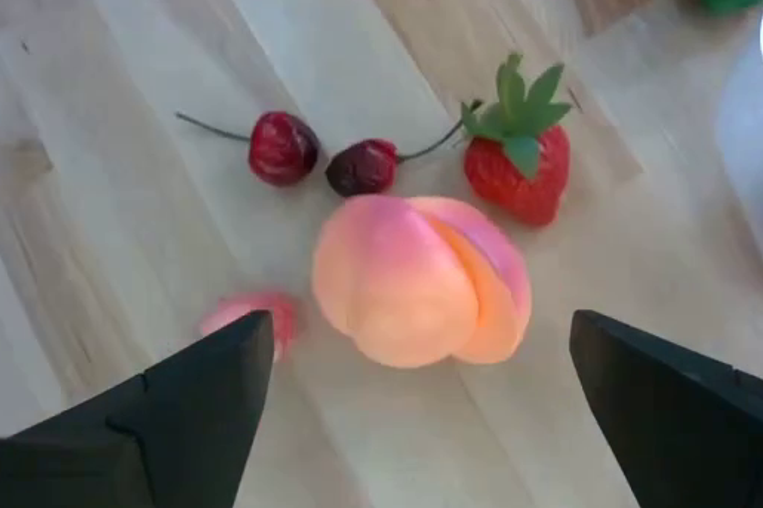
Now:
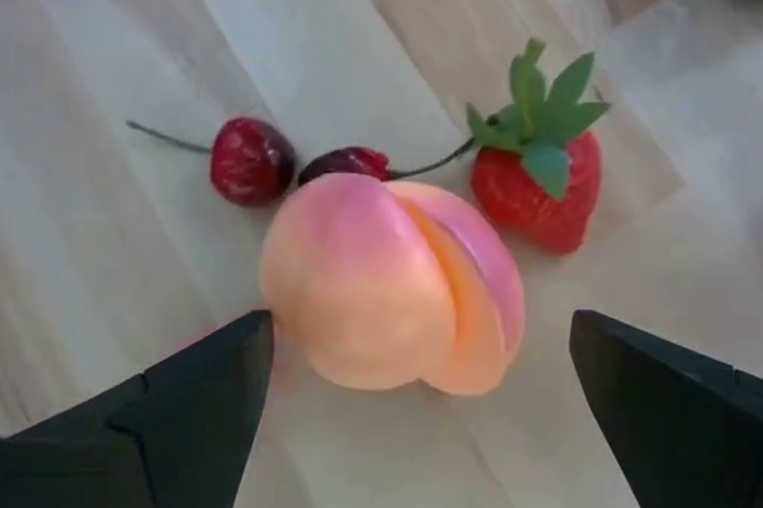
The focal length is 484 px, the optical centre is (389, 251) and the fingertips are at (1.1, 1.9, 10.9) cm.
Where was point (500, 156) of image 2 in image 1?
[486, 145]
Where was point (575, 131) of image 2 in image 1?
[547, 125]
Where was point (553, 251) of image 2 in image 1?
[531, 223]
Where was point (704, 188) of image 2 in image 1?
[658, 175]
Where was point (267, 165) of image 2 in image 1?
[295, 150]
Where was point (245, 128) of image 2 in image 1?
[277, 120]
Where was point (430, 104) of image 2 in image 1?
[429, 98]
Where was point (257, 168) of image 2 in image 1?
[287, 153]
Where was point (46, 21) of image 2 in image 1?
[102, 24]
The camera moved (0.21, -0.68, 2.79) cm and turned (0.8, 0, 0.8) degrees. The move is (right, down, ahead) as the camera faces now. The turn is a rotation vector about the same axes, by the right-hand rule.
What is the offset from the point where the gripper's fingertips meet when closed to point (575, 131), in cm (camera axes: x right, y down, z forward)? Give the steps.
Same point in image 1: (547, 125)
Lens distortion: small
Without the rotation = (547, 125) rotated by (-0.8, 0, -0.8) degrees = (545, 130)
Disparity in x = 545 − 575 = -30 px
Pixels from centre = 545 − 389 = 156 px
Depth = (focal length × move right − pixels from centre × move ahead) / disparity = (484 × 0.21 − 156 × 2.79) / (-30) = (101.64 − 435.24) / (-30) = -333.6 / (-30) = 11.1 cm
Right of the camera = (x − centre x) × depth / focal length = (575 − 389) × 11.1 / 484 = 4.3 cm
Down from the camera = (y − centre y) × depth / focal length = (131 − 251) × 11.1 / 484 = -2.8 cm
From the fingertips = (right, down, depth) − fingertips = (4.3, -2.8, 11.1) − (1.1, 1.9, 10.9) = (3.2, -4.7, 0.2) cm
Between the fingers? no
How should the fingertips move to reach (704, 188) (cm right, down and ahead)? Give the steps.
Same point in image 1: (658, 175)
Lens distortion: small
Without the rotation = (658, 175) rotated by (-0.8, 0, -0.8) degrees = (656, 178)
Disparity in x = 656 − 704 = -48 px
Pixels from centre = 656 − 389 = 267 px
Depth = (focal length × move right − pixels from centre × move ahead) / disparity = (484 × 0.21 − 267 × 2.79) / (-48) = (101.64 − 744.93) / (-48) = -643.29 / (-48) = 13.4 cm
Right of the camera = (x − centre x) × depth / focal length = (704 − 389) × 13.4 / 484 = 8.7 cm
Down from the camera = (y − centre y) × depth / focal length = (188 − 251) × 13.4 / 484 = -1.7 cm
From the fingertips = (right, down, depth) − fingertips = (8.7, -1.7, 13.4) − (1.1, 1.9, 10.9) = (7.6, -3.6, 2.5) cm
Between the fingers? no
